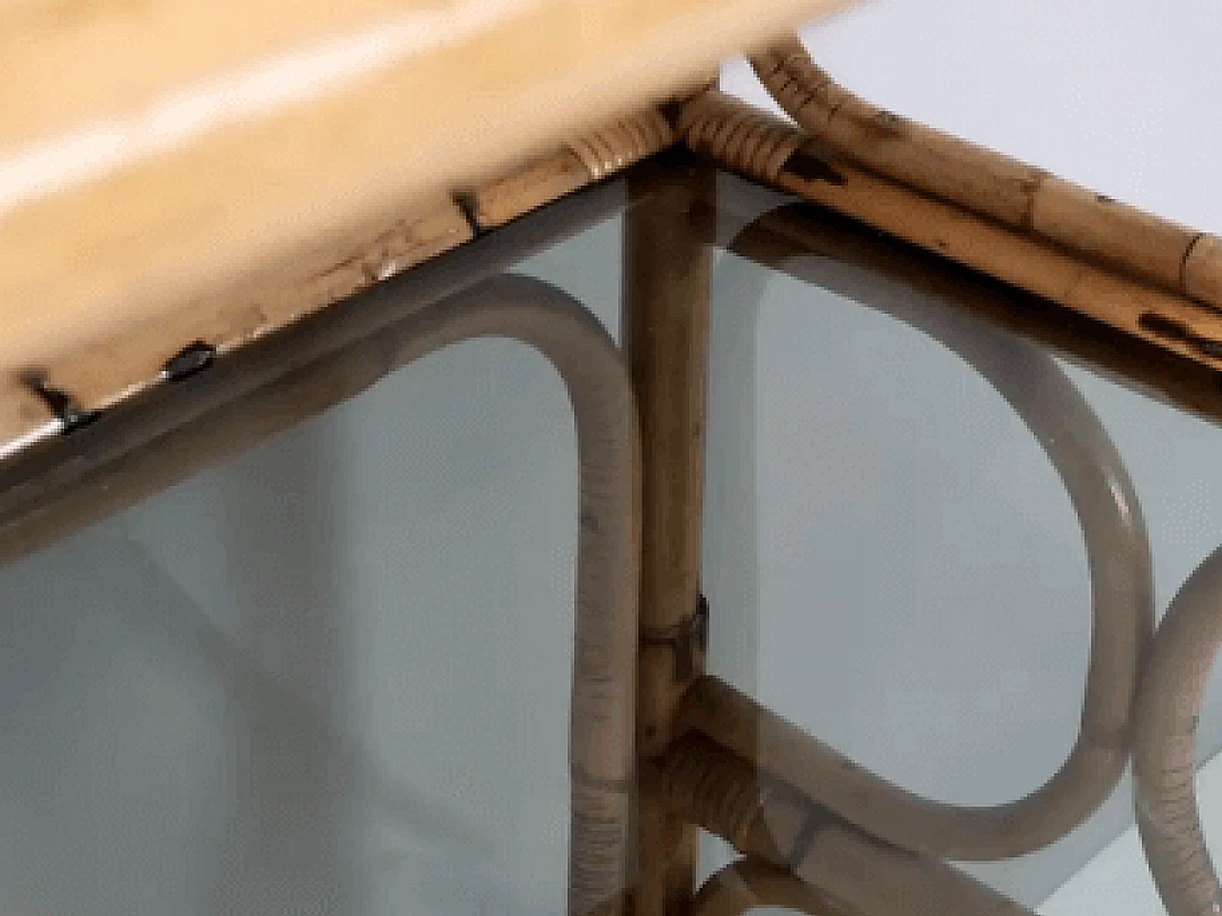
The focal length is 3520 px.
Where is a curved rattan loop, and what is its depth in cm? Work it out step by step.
Pixel: (1106, 641)
Edge pixels: (906, 845), (1087, 405)
Size in pixels = √((1087 - 906)² + (845 - 405)²) = 476 px
Actual size ≈ 14.1 cm
Distance = focal length · actual size / size in pixels = 3520 · 14.1 / 476 = 104.3 cm
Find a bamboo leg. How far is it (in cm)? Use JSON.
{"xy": [657, 829], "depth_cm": 98.5}
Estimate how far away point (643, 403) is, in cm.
109.8
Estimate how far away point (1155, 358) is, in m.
1.131
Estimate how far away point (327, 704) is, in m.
1.030
